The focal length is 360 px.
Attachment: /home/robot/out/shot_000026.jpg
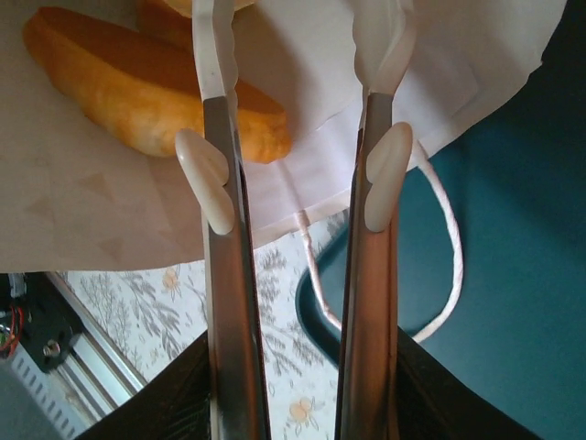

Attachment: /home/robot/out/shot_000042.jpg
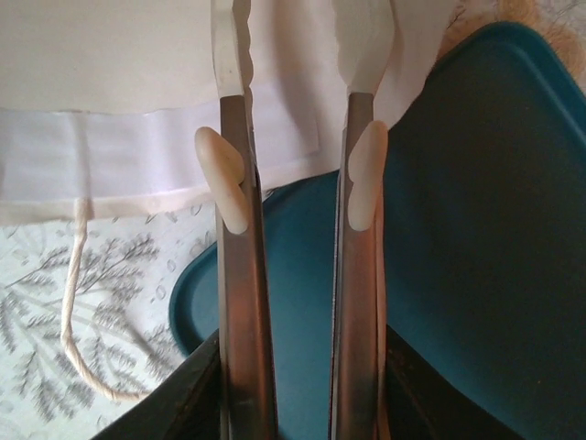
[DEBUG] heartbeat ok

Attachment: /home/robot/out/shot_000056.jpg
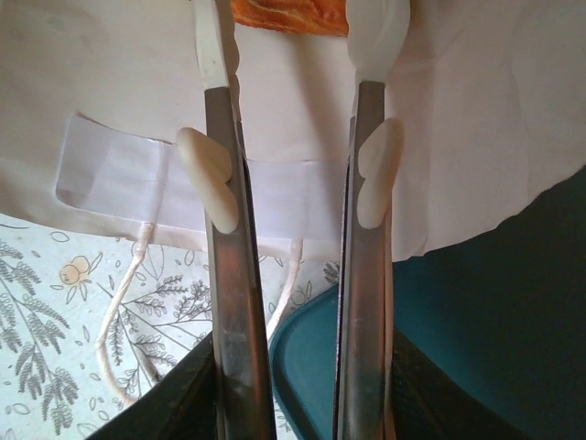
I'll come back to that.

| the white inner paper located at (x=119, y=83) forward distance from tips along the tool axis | 0.136 m |
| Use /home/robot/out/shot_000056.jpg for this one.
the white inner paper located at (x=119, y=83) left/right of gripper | left |
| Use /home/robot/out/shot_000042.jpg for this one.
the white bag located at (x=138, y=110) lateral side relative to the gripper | left |
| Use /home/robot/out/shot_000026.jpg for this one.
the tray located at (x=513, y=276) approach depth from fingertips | 0.084 m |
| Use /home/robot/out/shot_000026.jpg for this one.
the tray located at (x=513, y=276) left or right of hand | right |
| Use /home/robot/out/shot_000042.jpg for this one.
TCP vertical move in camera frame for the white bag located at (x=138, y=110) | up |
